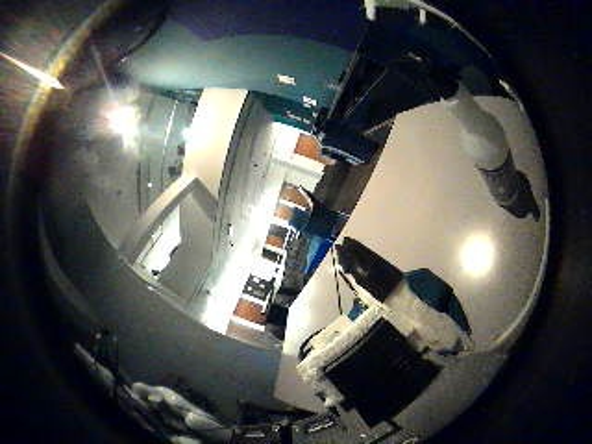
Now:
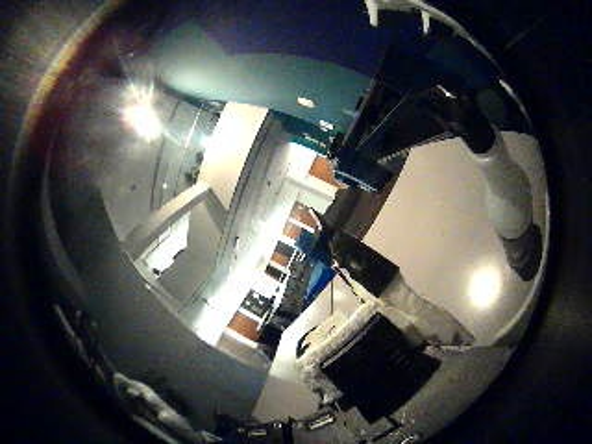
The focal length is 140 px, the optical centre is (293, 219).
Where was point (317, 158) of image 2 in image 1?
[301, 135]
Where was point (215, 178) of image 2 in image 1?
[200, 168]
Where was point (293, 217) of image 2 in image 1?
[282, 198]
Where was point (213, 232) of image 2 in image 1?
[205, 223]
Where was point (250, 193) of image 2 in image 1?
[237, 178]
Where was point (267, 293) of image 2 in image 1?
[267, 275]
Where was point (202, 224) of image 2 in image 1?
[193, 217]
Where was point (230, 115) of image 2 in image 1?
[207, 102]
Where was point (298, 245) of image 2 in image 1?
[291, 224]
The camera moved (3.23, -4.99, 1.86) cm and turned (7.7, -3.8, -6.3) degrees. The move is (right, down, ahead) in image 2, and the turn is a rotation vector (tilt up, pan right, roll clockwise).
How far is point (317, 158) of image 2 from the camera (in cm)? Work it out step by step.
In image 1: (301, 135)
Lens distortion: too large to triangulate
Depth ≈ 591.4 cm
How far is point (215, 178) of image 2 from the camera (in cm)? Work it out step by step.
In image 1: (200, 168)
Lens distortion: too large to triangulate
Depth ≈ 365.0 cm
